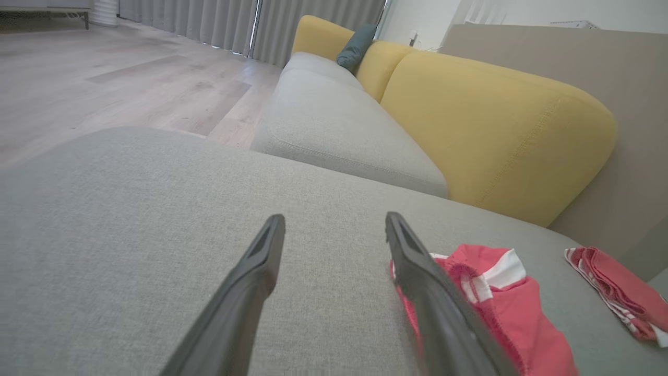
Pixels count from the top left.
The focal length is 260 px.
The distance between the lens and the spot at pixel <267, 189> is 0.34 m.
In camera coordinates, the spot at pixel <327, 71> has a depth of 1.70 m.
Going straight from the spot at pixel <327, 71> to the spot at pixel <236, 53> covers 2.22 m.
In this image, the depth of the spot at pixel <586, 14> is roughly 1.04 m.
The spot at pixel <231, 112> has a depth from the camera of 1.54 m.
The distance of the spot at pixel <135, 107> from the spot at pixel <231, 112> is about 0.49 m.
